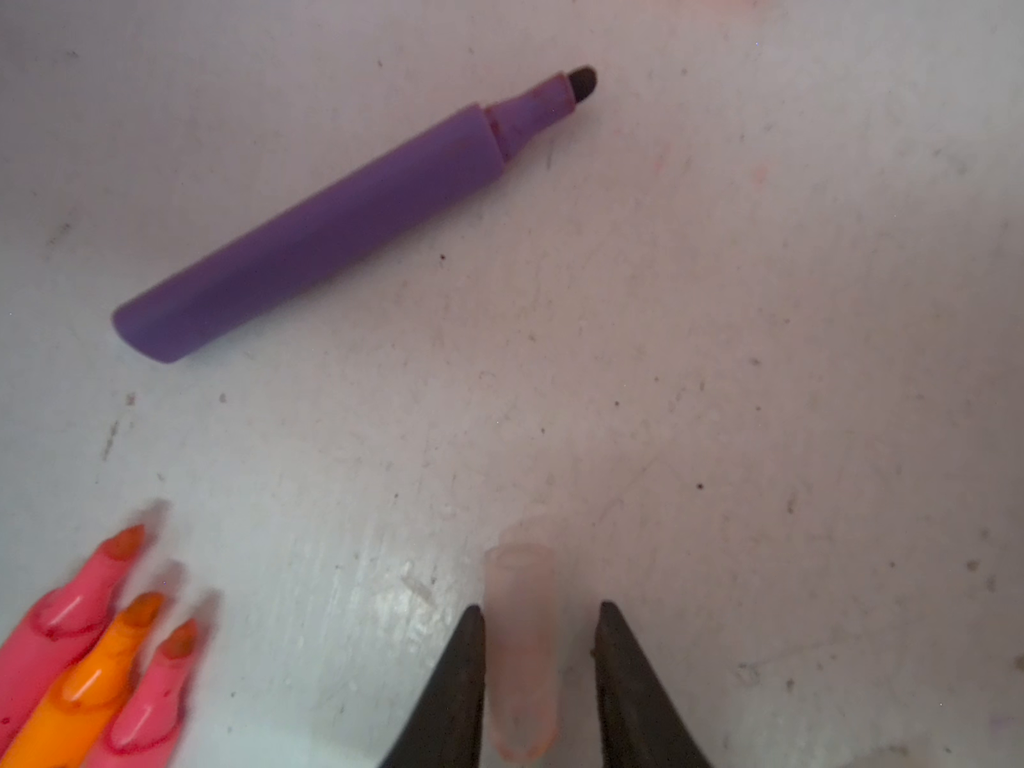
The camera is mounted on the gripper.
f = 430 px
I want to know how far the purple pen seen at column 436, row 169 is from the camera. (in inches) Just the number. 3.7
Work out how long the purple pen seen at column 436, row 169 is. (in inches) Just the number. 4.6
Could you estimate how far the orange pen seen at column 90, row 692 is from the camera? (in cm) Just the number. 9.6
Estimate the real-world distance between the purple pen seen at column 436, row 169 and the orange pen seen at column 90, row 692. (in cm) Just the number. 13.4
